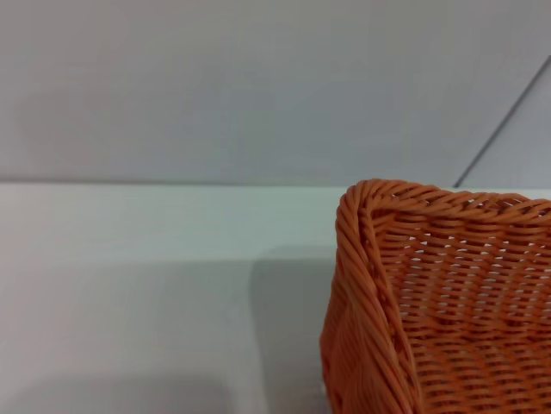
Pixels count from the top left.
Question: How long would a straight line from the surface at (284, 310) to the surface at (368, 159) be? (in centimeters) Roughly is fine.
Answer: ~13 cm

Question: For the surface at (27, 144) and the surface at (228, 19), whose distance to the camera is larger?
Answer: It's the surface at (27, 144).

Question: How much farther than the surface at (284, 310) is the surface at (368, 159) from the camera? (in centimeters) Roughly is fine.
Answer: Estimated 6 cm.

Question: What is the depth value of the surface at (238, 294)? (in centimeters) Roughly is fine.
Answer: Close to 32 cm.

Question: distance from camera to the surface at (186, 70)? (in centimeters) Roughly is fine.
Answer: Roughly 29 cm from the viewpoint.

